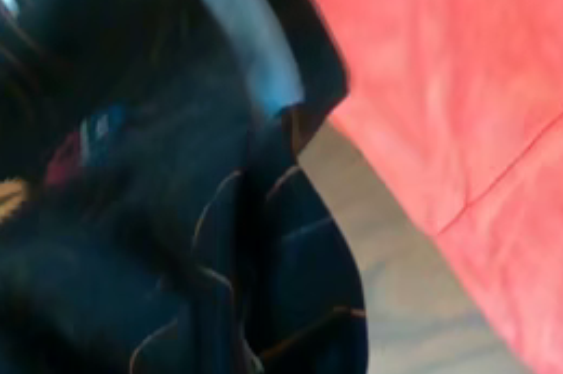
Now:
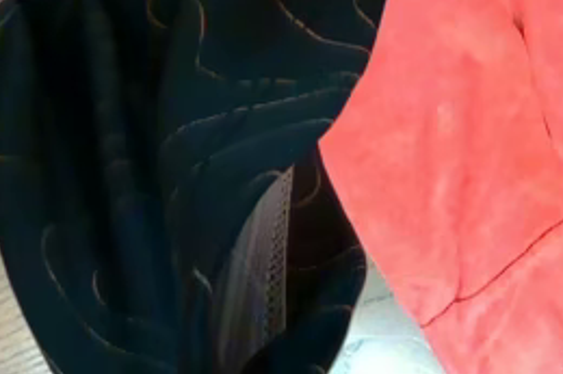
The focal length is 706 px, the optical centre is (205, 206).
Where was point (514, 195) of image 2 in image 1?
[508, 94]
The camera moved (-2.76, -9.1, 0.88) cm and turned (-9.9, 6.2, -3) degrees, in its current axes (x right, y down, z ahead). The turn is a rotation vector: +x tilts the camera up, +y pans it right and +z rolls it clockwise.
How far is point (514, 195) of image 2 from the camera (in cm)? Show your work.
Match in image 1: (508, 94)
Lens distortion: small
Without the rotation = (508, 94) rotated by (9.9, -6.2, 3) degrees = (440, -14)
Disparity in y = -14 - 195 = -209 px
Pixels from centre = -14 - 206 = -220 px
Depth = (focal length × move down - pixels from centre × move ahead) / disparity = (706 × (-9.1) - (-220) × 0.88) / (-209) = (-6424.6 - (-193.6)) / (-209) = -6231 / (-209) = 29.8 cm
